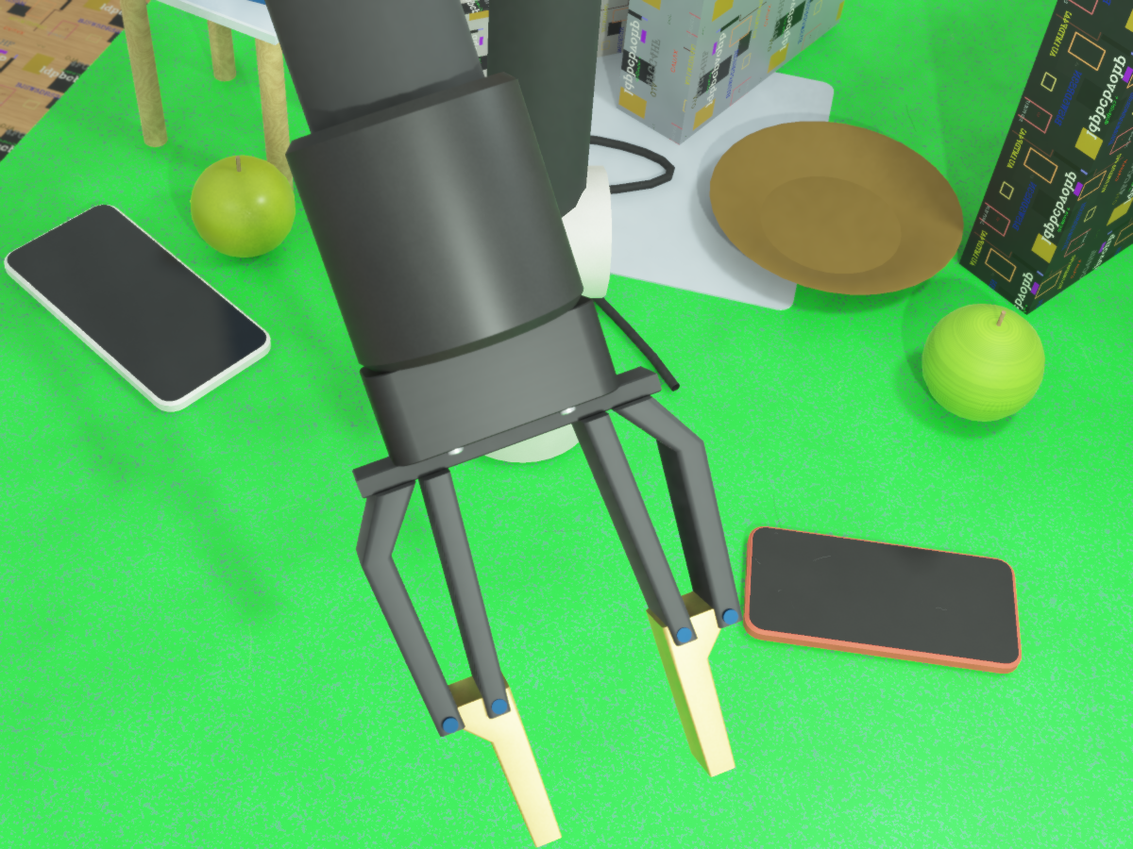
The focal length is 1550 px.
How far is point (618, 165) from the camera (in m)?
1.013
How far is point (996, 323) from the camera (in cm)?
85.9
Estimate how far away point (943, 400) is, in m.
0.874
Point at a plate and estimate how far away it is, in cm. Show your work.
Location: (837, 208)
Opposite edges: (712, 176), (961, 239)
Size in pixels = √((961 - 712)² + (239 - 176)²) = 257 px
True size ≈ 16.0 cm
Distance from the camera = focal length · true size / size in pixels = 1550 · 16.0 / 257 = 96.5 cm
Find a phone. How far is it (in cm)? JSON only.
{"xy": [138, 307], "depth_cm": 89.2}
